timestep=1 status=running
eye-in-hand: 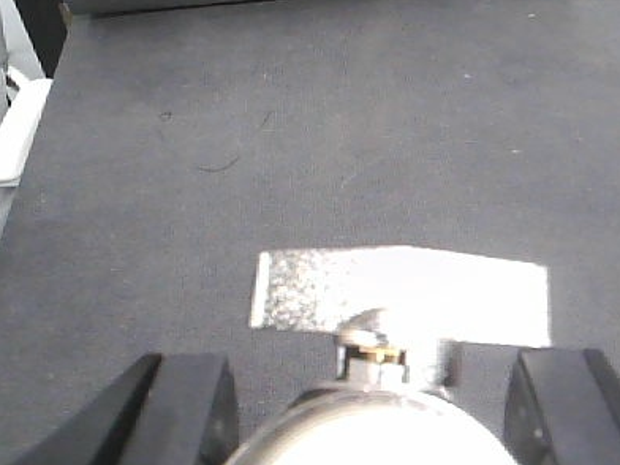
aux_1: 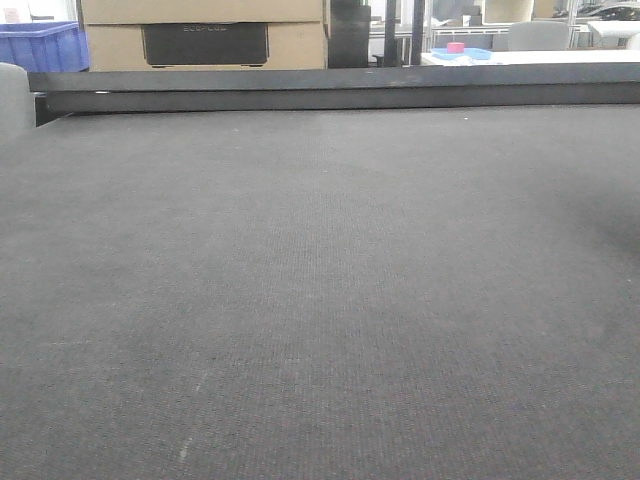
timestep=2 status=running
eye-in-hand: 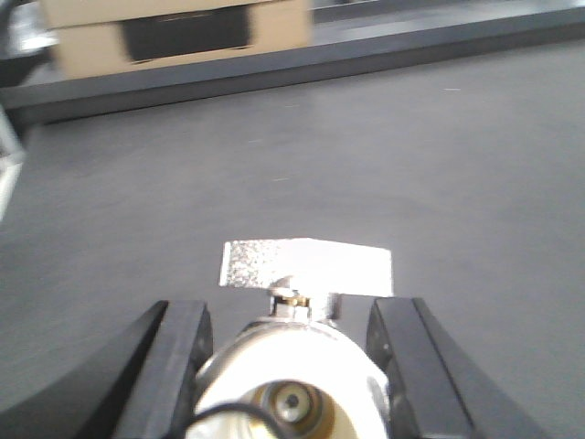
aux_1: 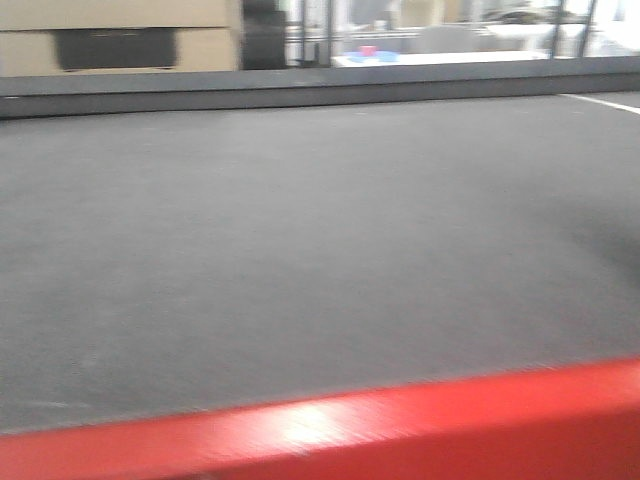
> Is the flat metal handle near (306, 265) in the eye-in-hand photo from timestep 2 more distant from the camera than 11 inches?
nope
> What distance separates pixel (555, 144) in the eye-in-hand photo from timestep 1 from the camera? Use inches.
26.6 inches
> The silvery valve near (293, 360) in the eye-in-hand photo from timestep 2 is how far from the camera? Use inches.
3.8 inches
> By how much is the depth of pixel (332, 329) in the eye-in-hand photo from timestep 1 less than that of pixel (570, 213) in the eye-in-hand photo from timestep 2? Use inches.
18.8 inches
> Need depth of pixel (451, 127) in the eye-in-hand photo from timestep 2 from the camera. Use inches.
31.6 inches
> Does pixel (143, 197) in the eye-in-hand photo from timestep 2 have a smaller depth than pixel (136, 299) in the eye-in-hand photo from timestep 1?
nope
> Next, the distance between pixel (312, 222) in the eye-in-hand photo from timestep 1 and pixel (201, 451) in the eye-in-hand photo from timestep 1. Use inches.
21.6 inches
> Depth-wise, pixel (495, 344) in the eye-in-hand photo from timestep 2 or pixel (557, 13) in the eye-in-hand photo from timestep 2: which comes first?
pixel (495, 344) in the eye-in-hand photo from timestep 2
